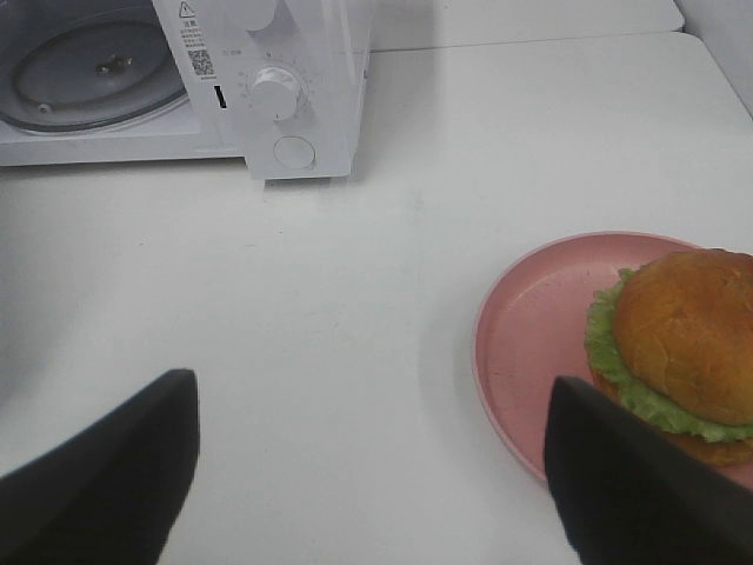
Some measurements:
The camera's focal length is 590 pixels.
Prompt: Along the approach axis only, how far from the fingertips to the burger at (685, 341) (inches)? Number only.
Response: 6.1

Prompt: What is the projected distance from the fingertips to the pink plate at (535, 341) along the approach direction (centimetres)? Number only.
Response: 24.6

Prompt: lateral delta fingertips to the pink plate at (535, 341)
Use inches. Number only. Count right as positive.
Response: 4.4

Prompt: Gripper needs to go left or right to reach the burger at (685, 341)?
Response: right

